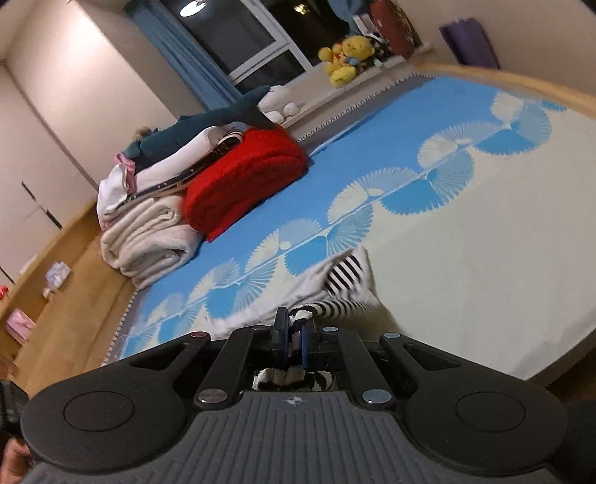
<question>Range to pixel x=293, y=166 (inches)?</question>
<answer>42.8 in</answer>
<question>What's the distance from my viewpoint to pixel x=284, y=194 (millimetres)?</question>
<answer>1102 mm</answer>
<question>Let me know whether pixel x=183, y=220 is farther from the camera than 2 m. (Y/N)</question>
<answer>N</answer>
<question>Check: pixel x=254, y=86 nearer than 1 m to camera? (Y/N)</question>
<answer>N</answer>
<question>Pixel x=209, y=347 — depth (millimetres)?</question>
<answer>85 mm</answer>
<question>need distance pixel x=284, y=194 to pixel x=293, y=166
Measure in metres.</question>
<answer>0.120 m</answer>
